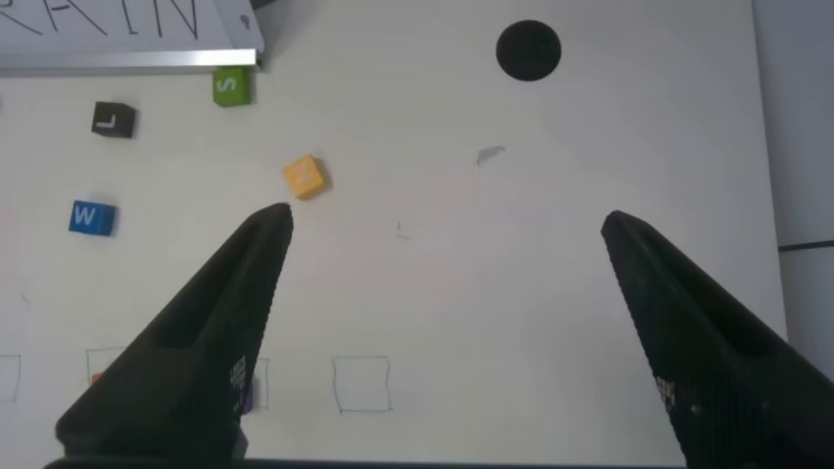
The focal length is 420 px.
<question>Suppose the square at column 360, row 371 stays put and the block at column 114, row 116 gets nudged away from it. Seen from the camera, does the block at column 114, row 116 slide left or right?</question>
<answer>left</answer>
<question>If the block at column 114, row 116 and the square at column 360, row 371 exchange spots in this image, where does the block at column 114, row 116 sit relative to the square at column 360, row 371, left or right?</question>
<answer>right</answer>
